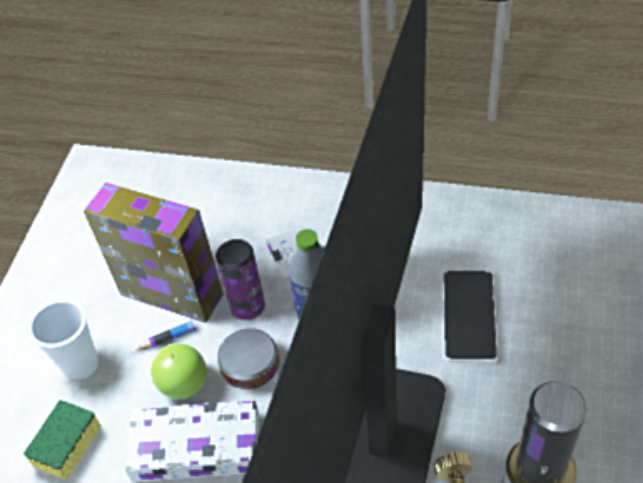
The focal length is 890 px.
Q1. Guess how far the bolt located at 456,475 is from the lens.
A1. 111 cm.

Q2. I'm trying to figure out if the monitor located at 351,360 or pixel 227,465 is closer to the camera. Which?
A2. The monitor located at 351,360.

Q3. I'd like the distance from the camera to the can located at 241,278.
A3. 124 cm.

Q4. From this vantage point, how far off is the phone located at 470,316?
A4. 129 cm.

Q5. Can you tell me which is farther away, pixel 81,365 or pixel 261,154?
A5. Pixel 261,154.

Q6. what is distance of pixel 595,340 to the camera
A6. 126 cm.

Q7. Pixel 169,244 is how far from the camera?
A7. 119 cm.

